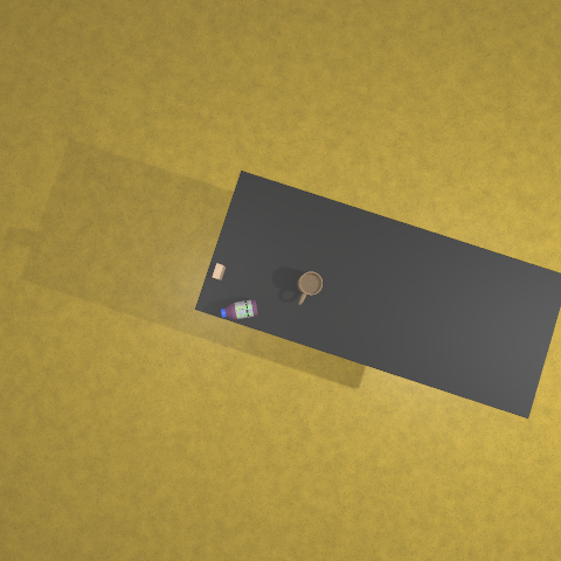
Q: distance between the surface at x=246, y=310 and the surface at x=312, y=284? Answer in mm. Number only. 247
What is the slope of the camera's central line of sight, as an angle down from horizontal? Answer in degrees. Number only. 86
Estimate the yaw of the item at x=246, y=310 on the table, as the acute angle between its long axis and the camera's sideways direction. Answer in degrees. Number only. 10
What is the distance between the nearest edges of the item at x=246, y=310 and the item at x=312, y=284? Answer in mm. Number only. 139
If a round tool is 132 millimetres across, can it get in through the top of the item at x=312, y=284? No.
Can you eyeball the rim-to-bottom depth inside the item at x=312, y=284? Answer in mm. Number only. 60
